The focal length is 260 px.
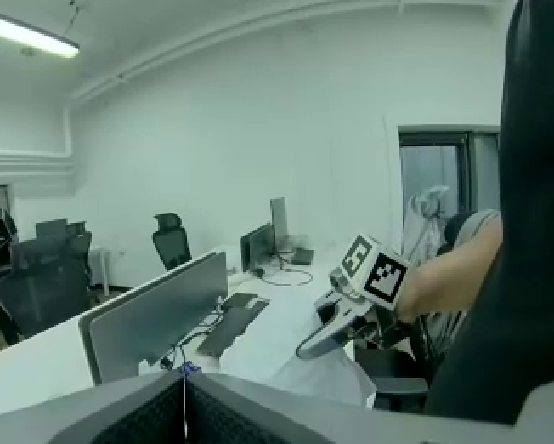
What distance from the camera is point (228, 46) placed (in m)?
2.57

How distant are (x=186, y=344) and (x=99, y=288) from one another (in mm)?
3230

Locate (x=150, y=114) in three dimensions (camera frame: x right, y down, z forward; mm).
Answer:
(-1474, -1382, 2817)

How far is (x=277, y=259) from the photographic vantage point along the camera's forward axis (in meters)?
1.99

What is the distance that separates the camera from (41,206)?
103.68 inches

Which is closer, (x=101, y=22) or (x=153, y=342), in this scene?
(x=153, y=342)

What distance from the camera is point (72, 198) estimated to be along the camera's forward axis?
3161 millimetres

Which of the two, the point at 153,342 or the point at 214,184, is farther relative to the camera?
the point at 214,184

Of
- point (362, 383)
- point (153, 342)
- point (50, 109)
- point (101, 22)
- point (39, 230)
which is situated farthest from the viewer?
point (50, 109)

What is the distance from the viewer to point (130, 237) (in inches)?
119.45

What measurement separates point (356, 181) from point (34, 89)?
4.21 m

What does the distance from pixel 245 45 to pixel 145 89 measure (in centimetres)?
135.7

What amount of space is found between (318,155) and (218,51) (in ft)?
5.21

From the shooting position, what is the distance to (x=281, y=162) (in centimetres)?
257.4

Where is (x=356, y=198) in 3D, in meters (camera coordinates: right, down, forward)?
(0.721, -0.218, 2.459)

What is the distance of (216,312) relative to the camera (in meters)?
1.09

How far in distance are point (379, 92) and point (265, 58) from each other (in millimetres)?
1141

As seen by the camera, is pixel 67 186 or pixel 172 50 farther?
pixel 67 186

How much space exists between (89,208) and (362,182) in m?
3.60

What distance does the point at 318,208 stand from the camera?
99.72 inches

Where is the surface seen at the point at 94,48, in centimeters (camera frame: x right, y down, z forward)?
(-207.1, -230.8, 237.9)

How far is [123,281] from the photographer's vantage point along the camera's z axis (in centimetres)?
313.1

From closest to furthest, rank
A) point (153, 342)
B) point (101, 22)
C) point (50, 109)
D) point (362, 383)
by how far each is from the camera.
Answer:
point (362, 383), point (153, 342), point (101, 22), point (50, 109)
